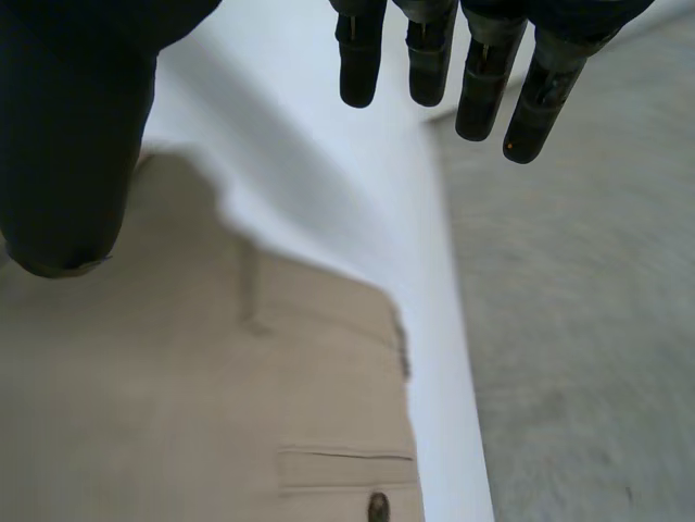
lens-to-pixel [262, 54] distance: 37.2 cm
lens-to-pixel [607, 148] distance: 69.0 cm
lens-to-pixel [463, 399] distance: 59.6 cm
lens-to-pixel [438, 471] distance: 45.3 cm
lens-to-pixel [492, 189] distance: 77.8 cm
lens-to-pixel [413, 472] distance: 39.8 cm
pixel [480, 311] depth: 70.2 cm
